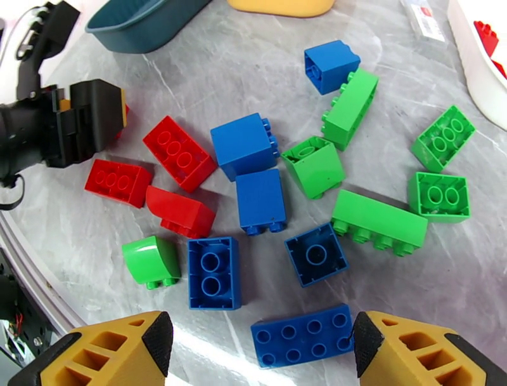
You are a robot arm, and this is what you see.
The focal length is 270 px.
(1) does the gripper's pointing line pass within 4 cm of the blue curved brick at pixel [302, 334]
Write 1 for yes and 0 for no.
Solution: 0
(2) What's the forward offset of the blue curved brick at pixel [302, 334] from the fingertips along the tool axis? [cm] Number only.
Solution: 3.3
